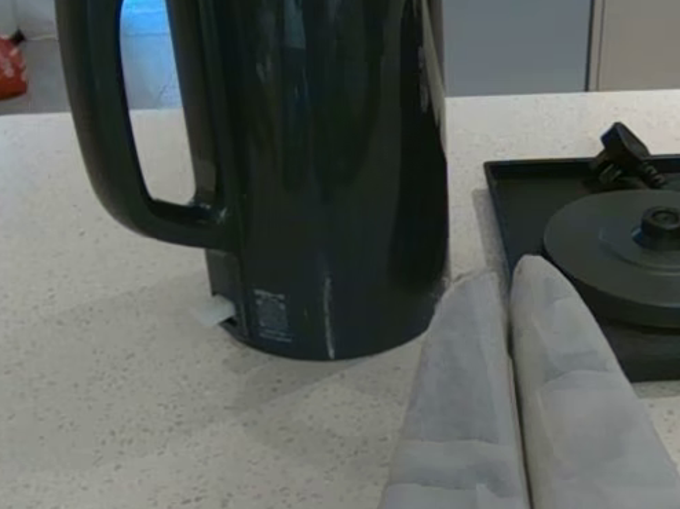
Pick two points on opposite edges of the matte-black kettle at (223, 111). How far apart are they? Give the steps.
Physical size ≈ 17.3 cm
Edges: (74, 116), (444, 105)
Size in the image = sqrt((444 - 74)^2 + (116 - 105)^2) = 370 px
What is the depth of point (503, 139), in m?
0.715
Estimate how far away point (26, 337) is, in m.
0.505
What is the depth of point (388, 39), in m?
0.402
